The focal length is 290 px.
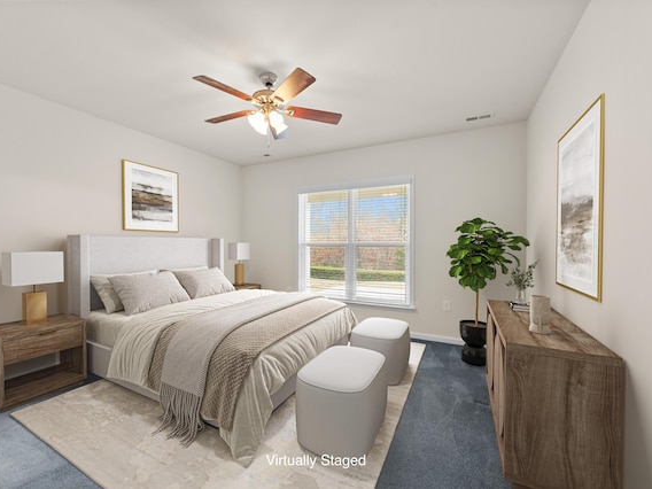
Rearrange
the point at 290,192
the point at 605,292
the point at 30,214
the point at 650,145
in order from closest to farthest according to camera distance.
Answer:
the point at 650,145 < the point at 605,292 < the point at 30,214 < the point at 290,192

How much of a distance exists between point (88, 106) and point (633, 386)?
452 centimetres

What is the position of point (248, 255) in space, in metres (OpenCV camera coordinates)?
(-1.29, 0.18, 4.80)

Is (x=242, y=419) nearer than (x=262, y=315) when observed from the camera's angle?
Yes

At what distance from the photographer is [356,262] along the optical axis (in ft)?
14.5

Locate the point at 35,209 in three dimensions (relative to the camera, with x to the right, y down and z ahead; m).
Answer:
(-2.78, -0.33, 2.69)

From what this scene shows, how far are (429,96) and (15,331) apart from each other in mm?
4051

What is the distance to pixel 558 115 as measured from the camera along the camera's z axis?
2.30 m

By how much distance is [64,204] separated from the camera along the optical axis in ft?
9.56

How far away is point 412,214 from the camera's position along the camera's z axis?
13.1 ft

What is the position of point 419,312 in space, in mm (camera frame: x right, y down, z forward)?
(1237, 911, 3960)

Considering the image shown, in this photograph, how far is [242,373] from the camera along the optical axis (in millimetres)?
1779

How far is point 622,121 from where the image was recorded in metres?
1.41

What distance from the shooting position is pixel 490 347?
2.47 meters

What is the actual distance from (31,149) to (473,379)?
469 centimetres

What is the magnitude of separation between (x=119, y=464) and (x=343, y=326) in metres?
1.95

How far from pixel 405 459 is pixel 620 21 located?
8.30ft

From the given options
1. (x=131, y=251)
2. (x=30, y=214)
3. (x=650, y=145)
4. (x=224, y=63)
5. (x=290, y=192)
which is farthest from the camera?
(x=290, y=192)

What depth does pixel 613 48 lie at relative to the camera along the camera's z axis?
58.9 inches

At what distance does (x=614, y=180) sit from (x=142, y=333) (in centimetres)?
313

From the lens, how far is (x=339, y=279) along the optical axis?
15.0ft

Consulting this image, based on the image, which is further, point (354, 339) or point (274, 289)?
point (274, 289)

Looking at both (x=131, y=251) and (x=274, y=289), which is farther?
(x=274, y=289)
